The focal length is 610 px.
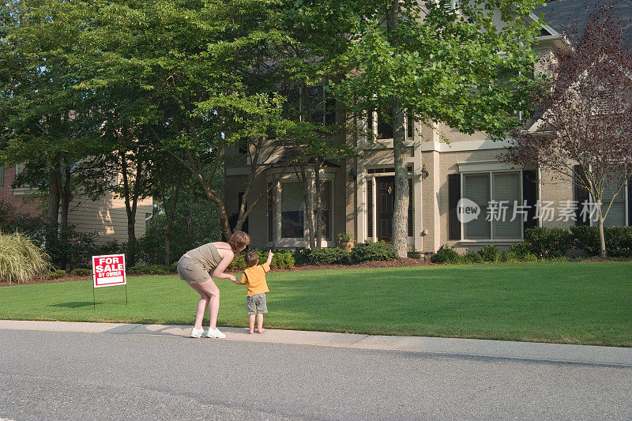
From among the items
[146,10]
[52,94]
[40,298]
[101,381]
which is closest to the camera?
[101,381]

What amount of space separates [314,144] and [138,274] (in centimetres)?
769

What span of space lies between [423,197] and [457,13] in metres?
6.81

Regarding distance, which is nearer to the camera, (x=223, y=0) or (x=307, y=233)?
(x=223, y=0)

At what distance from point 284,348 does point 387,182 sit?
48.5ft

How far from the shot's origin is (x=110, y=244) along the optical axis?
26516mm

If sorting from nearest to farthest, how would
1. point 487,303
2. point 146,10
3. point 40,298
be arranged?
point 487,303
point 40,298
point 146,10

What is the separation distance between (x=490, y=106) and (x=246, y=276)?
37.0 feet

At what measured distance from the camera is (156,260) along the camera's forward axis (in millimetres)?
24922

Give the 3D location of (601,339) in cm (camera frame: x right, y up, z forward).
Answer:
(351, -158, 746)

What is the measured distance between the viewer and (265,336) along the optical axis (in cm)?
888

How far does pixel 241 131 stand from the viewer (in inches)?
727

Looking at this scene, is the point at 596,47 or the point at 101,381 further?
the point at 596,47

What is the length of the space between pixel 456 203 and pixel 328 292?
9.91m

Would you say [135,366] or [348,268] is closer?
[135,366]

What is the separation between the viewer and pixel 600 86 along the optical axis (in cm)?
1766

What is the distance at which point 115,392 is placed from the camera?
18.5ft

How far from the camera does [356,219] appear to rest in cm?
2234

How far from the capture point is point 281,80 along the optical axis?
21.5 m

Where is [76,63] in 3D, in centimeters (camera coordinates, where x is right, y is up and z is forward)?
(-743, 455, 1881)

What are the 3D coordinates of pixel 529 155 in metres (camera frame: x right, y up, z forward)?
(6.36, 1.65, 18.06)

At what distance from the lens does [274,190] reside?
23.9 meters

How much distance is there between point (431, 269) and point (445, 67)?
18.6ft
